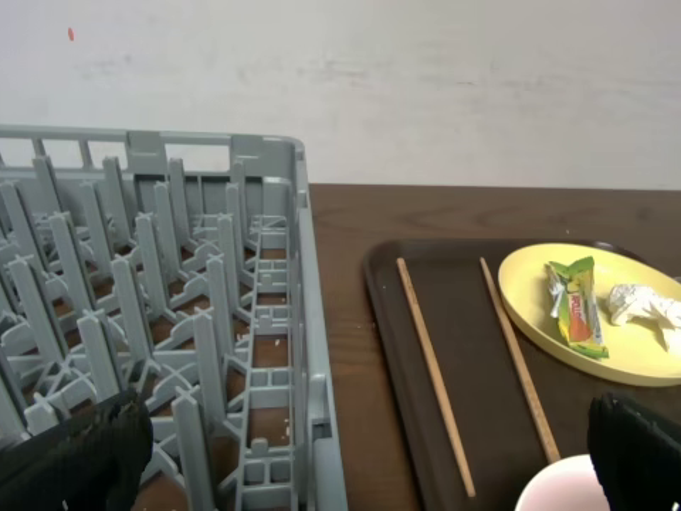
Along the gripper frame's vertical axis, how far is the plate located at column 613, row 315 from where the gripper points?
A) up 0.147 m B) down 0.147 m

B

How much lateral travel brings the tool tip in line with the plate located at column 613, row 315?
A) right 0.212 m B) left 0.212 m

A

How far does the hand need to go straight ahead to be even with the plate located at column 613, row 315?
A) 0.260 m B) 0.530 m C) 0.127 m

A

